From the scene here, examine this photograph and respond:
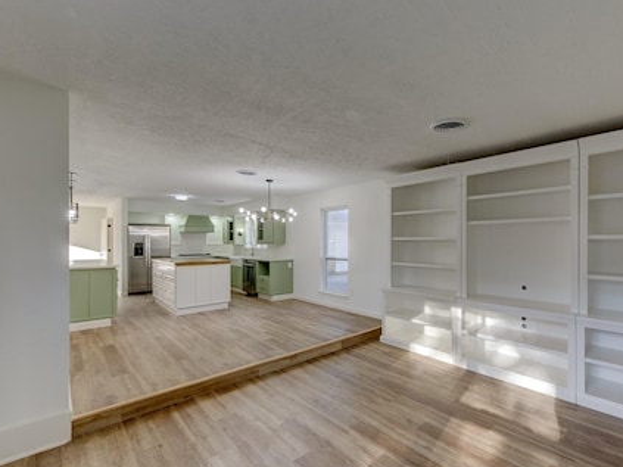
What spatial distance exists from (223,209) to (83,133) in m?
6.34

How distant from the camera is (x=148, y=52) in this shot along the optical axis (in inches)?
75.6

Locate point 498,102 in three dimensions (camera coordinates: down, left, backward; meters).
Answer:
(-0.94, -1.38, -2.24)

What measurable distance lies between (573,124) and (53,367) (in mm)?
4341

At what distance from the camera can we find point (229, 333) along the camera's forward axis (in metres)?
4.70

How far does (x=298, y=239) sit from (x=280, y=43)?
5.63 m

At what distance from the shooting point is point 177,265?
6022 millimetres

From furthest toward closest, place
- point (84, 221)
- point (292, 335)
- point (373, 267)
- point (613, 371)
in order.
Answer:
point (84, 221) → point (373, 267) → point (292, 335) → point (613, 371)

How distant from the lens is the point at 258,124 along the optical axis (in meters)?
2.92

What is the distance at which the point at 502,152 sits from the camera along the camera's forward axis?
343 cm

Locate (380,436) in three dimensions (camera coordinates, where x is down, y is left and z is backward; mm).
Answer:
(1464, -518, -2187)

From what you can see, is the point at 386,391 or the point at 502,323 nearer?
the point at 386,391

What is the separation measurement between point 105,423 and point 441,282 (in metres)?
3.74

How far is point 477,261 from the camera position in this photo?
3.70m

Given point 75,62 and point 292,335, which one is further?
point 292,335

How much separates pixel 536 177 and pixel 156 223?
823 centimetres

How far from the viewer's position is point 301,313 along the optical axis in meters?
5.89

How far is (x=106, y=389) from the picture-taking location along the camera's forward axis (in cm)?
300

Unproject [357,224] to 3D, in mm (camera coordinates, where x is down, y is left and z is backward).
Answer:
(-135, -893, -5756)

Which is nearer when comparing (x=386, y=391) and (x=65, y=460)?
(x=65, y=460)

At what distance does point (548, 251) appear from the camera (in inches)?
123

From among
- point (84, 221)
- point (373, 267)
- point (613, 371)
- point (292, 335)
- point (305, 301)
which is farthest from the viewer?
point (84, 221)

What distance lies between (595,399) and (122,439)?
145 inches
